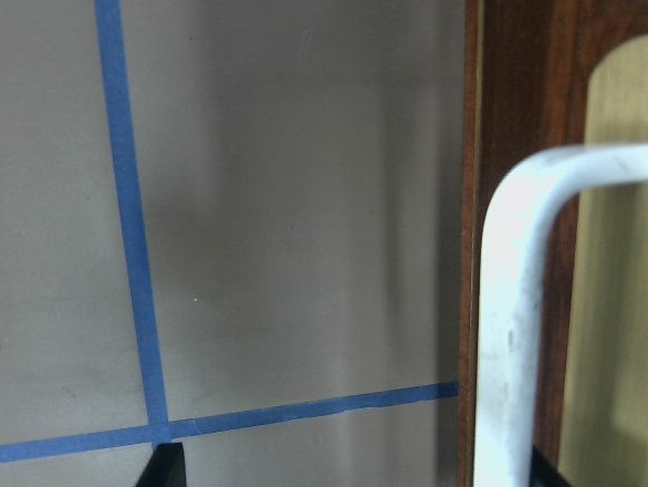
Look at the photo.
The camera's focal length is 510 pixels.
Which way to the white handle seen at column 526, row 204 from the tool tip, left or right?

Looks like right.

